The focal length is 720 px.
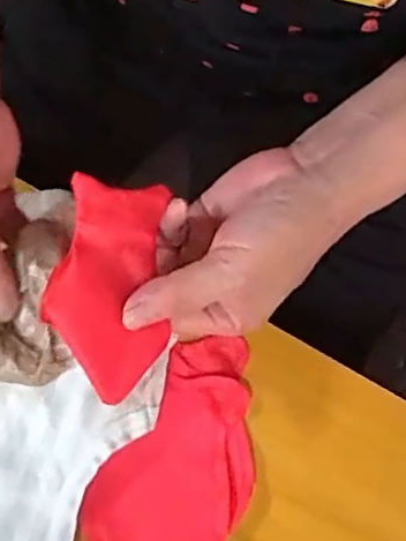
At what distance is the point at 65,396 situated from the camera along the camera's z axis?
0.409 m

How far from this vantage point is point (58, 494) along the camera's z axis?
0.408m

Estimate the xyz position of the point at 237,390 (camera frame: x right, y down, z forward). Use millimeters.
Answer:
(19, 66, 417)

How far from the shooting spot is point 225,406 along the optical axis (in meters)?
0.417

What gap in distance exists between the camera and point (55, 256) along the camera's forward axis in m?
0.346

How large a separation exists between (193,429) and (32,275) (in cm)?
13.5

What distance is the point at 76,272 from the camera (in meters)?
0.336

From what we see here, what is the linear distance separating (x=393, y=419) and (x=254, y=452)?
8.1cm

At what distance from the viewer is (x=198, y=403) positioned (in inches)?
16.43

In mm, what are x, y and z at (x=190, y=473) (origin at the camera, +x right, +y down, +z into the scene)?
(-7, 111, 414)

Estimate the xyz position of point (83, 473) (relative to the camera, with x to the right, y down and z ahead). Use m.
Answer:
(-0.065, 0.109, 0.401)

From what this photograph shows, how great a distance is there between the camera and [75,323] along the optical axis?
33.5 cm

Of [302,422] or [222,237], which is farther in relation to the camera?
[302,422]

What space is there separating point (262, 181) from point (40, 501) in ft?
0.706

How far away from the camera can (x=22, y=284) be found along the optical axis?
34.9 cm

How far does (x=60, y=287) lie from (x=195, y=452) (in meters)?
0.138

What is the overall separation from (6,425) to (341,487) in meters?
0.192

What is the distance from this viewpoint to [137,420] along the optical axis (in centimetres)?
40.6

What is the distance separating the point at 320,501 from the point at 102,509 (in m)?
0.121

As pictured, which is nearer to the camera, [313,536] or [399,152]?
[399,152]
